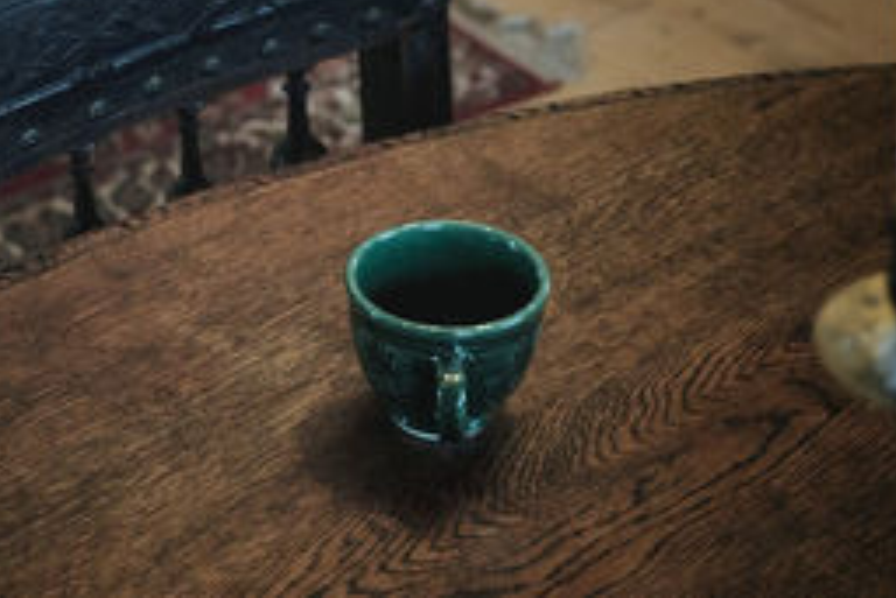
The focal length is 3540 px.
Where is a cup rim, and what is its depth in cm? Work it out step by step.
Pixel: (449, 330)
Endpoints: (344, 278), (547, 288)
Apparent size = √((547 - 344)² + (288 - 278)²) = 203 px
Actual size ≈ 7.7 cm
Depth = focal length · actual size / apparent size = 3540 · 7.7 / 203 = 134.3 cm
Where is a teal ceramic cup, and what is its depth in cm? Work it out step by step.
Pixel: (446, 323)
Endpoints: (432, 442), (456, 225)
Apparent size = √((456 - 432)² + (442 - 225)²) = 218 px
Actual size ≈ 8.4 cm
Depth = focal length · actual size / apparent size = 3540 · 8.4 / 218 = 136.4 cm
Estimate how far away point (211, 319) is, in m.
1.451
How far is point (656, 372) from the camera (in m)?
1.404
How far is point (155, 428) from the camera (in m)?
1.388
